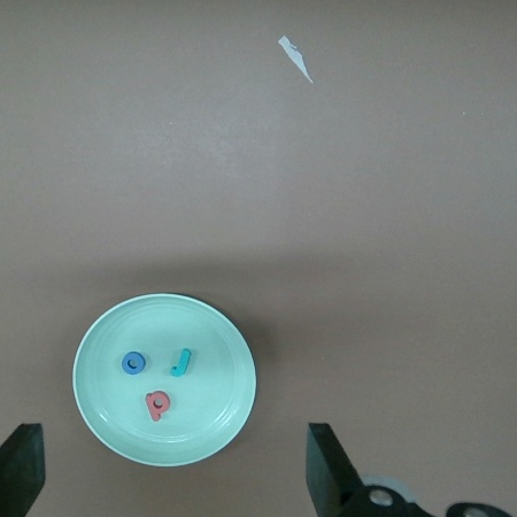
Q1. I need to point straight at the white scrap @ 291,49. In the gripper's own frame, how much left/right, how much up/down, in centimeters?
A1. 9.7 centimeters to the right, 25.4 centimeters up

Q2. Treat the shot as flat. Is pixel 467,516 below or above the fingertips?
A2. below

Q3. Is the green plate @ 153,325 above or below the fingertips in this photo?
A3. above

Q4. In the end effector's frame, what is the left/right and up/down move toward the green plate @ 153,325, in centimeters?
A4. 4.7 centimeters to the left, 3.4 centimeters down

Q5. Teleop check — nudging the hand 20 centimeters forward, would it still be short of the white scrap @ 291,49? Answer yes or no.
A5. yes

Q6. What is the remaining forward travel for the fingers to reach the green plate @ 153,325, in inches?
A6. 12.8 inches

